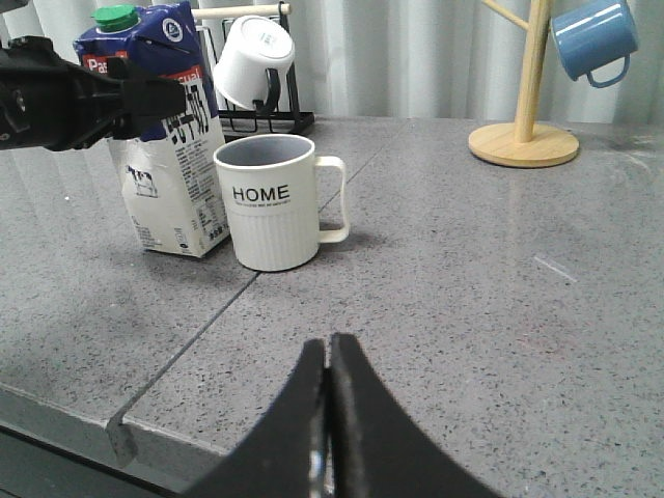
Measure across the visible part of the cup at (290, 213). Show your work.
Real size ≈ 11.5 cm
Edge pixels: (273, 133), (302, 263)
Size in the image = √((302 − 273)² + (263 − 133)²) = 133 px
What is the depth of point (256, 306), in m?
0.395
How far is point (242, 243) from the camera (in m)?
0.429
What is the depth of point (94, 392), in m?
0.329
